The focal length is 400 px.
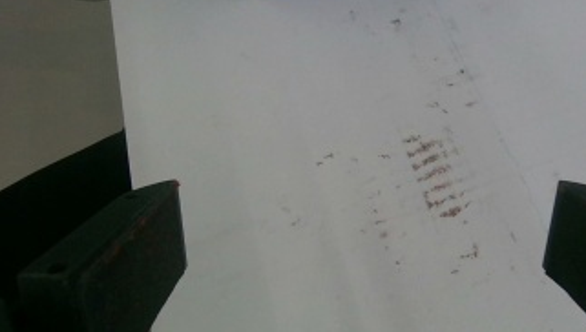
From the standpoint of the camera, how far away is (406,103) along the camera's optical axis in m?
0.329

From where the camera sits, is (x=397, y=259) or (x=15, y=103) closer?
(x=397, y=259)

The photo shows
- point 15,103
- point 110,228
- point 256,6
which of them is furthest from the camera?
point 15,103

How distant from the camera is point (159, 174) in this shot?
1.109ft

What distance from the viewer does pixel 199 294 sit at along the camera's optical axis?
11.79 inches

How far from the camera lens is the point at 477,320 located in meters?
0.265

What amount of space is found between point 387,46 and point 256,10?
0.130 metres

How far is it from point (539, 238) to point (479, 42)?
17.5 centimetres

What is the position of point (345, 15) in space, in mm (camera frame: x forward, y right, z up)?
(367, 50, 140)

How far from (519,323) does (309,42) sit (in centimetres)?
28.2

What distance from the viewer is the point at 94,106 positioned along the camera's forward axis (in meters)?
1.198

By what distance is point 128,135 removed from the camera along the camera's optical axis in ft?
1.164

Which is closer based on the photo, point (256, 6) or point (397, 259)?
point (397, 259)

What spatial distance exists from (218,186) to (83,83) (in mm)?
1097

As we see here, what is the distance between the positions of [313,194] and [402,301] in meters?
0.104

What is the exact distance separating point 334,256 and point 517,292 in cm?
13.3

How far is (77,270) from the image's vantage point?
0.201 feet

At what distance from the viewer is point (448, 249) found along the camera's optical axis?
0.932ft

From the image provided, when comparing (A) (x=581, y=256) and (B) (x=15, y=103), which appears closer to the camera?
(A) (x=581, y=256)

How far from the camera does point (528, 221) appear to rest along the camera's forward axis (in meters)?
0.282

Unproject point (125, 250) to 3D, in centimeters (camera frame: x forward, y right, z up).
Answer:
(7.1, -2.9, -1.5)

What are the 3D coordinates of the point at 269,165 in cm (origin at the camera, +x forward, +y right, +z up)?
(32.7, -1.9, 0.1)

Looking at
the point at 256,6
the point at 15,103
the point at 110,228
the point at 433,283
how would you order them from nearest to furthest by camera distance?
the point at 110,228 < the point at 433,283 < the point at 256,6 < the point at 15,103
